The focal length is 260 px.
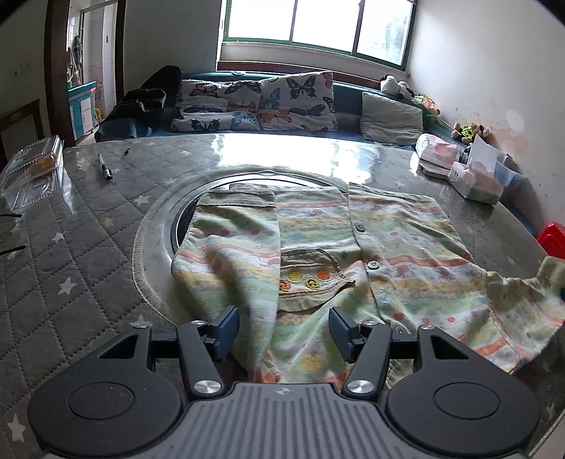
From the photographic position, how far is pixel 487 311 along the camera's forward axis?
22.6 cm

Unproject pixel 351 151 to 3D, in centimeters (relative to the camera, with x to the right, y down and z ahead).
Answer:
(14.9, -21.5, 54.5)

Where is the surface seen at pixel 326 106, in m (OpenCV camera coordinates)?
(0.313, -1.070, 1.747)

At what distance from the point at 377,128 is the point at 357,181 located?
5.687ft

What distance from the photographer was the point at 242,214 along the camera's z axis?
0.304 meters

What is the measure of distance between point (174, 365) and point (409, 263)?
0.260m

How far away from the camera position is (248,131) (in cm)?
159.6

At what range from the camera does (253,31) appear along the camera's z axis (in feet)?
6.511

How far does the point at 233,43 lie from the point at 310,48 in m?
0.784

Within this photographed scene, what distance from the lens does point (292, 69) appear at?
193.2 centimetres

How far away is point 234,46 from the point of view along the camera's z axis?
6.416 ft

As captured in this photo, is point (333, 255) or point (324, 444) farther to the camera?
point (333, 255)

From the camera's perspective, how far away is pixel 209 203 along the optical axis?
32.3 cm

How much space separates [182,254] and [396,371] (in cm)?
21.4

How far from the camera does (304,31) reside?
2.044 m

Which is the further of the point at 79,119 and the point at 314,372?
the point at 79,119

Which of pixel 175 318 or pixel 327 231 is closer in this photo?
pixel 175 318
